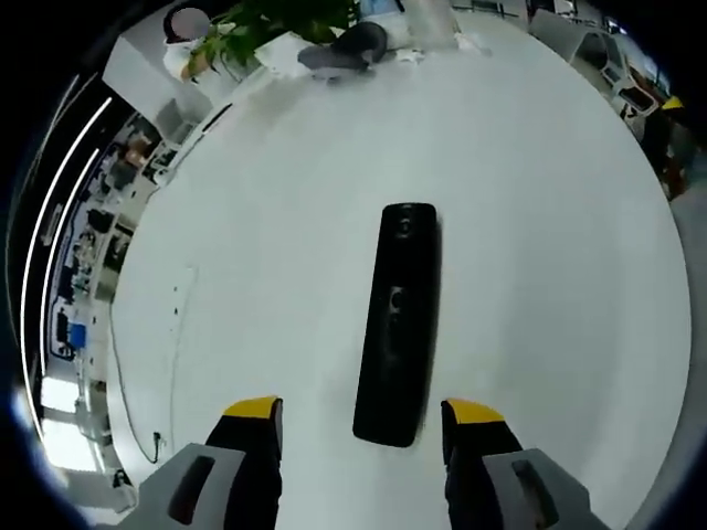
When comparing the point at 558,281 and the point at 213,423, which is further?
the point at 213,423

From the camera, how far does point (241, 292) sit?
7.54 inches

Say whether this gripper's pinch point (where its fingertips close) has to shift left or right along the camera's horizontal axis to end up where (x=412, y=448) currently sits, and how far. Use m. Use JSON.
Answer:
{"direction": "right", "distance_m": 0.031}

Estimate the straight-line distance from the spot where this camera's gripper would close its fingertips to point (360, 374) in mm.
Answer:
5

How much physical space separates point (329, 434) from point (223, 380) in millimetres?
113

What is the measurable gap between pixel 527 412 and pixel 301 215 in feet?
0.743

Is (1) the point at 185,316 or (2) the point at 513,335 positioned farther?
(1) the point at 185,316

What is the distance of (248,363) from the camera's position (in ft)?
0.551

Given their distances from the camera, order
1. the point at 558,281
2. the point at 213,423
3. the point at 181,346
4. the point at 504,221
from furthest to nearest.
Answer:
the point at 181,346 → the point at 213,423 → the point at 504,221 → the point at 558,281

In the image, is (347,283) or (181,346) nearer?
(347,283)

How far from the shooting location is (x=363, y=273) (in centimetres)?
15.9

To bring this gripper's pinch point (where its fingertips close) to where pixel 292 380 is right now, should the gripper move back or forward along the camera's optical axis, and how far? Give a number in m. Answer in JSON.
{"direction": "forward", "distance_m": 0.028}

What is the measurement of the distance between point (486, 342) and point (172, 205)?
1.802 feet

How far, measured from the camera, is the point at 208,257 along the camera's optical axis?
22.6 centimetres

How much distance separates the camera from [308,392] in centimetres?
14.6

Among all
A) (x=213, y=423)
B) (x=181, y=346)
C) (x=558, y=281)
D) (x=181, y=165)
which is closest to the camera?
(x=558, y=281)

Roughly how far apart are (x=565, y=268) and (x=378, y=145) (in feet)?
0.620

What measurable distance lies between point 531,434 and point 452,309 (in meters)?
0.100

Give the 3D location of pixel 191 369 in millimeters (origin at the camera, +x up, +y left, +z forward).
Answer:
(-93, 190, 190)

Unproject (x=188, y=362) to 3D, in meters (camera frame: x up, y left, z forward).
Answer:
(-0.088, 0.198, 0.194)

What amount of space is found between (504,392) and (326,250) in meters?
0.157

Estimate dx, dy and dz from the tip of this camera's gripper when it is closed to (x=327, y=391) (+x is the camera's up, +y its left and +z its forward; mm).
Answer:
(-21, 23, 18)

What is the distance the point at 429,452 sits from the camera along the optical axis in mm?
112

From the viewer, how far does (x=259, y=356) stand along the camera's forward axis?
16.7 cm

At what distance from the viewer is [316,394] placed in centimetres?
14.4

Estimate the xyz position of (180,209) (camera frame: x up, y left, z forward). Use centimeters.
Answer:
(13.7, 33.8, 31.0)

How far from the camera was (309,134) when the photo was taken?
0.235 metres
